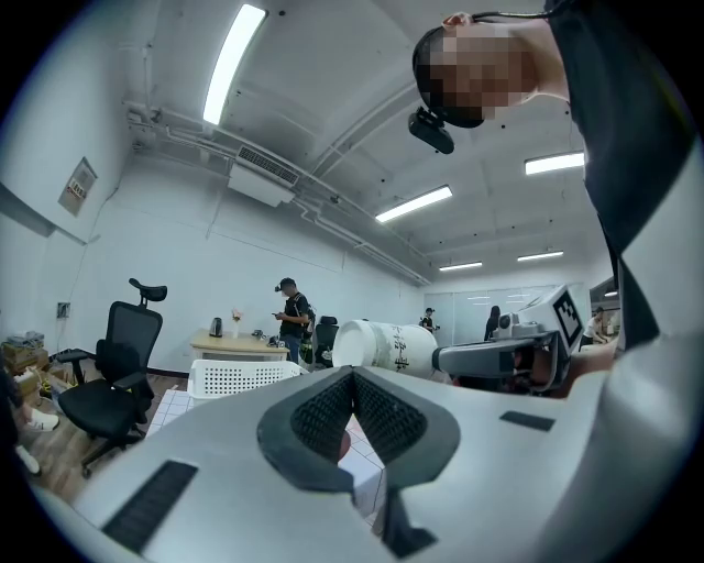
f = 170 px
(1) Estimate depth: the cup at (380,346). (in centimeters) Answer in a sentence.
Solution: Relative to the camera, the cup at (380,346) sits at a depth of 13.7 centimeters.
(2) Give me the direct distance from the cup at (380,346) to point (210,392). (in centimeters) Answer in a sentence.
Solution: distance from the cup at (380,346) to point (210,392) is roughly 61.9 centimeters
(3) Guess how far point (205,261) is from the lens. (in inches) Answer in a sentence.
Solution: The depth of point (205,261) is 76.5 inches.
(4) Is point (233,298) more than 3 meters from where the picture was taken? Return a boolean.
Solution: False
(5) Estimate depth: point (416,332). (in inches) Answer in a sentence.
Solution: Seen from the camera, point (416,332) lies at a depth of 6.5 inches.
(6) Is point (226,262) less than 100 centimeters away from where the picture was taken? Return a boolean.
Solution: False
